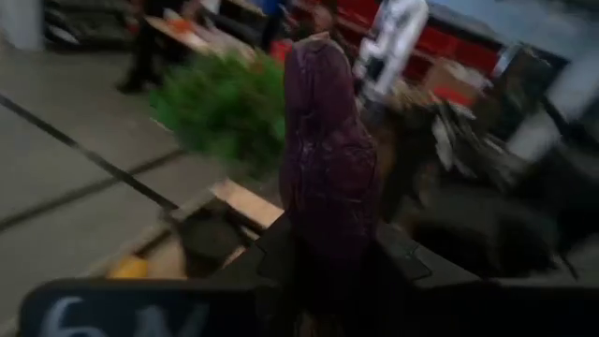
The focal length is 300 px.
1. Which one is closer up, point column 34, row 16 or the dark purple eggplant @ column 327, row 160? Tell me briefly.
The closer one is the dark purple eggplant @ column 327, row 160.
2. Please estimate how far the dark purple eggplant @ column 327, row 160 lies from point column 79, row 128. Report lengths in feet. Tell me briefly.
It comes to 9.1 feet.
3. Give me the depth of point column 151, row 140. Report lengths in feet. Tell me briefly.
Its depth is about 8.1 feet.
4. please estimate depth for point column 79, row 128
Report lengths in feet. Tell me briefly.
The depth is 7.4 feet.
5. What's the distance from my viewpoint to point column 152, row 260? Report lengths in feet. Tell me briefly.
That's 1.9 feet.
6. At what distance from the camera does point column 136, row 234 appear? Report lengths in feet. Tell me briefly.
It's roughly 5.4 feet from the lens.
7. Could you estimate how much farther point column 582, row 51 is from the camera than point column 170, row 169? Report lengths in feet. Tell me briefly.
Around 6.2 feet deeper.
